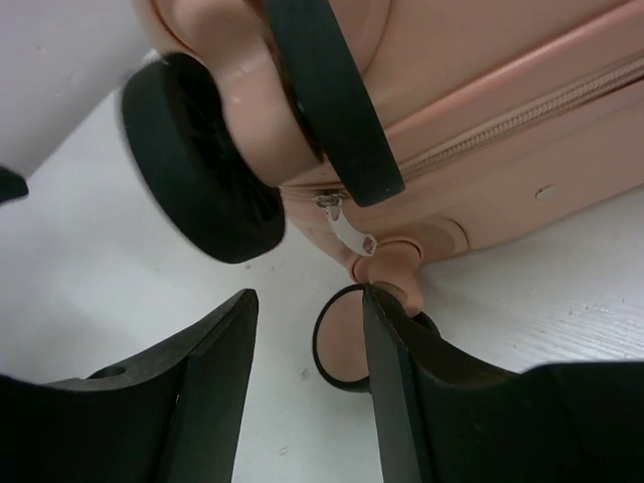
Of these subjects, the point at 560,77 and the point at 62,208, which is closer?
the point at 560,77

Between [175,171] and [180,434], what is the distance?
1.97 inches

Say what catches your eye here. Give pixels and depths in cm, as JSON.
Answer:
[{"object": "black wheel", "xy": [201, 161], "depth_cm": 8.2}]

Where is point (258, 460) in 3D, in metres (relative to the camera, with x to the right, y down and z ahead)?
(-0.039, 0.129, 0.235)

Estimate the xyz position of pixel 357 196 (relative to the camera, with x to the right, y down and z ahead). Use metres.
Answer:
(0.008, -0.011, 0.089)

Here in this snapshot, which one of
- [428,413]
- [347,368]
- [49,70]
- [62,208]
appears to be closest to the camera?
[428,413]

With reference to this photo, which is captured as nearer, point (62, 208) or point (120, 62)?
point (62, 208)

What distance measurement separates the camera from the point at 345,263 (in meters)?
0.225

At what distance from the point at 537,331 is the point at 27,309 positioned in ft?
1.585

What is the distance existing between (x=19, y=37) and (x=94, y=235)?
0.396m

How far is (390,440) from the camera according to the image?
9.4cm

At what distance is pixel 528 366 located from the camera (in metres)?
0.203

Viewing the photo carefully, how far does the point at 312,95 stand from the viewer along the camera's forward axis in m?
0.074

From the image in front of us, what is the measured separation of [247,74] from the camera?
0.089 meters

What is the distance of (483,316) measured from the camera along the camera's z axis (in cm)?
22.6

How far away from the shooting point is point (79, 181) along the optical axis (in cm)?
54.3

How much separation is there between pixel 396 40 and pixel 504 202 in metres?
0.104

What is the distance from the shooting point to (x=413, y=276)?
8.61 inches
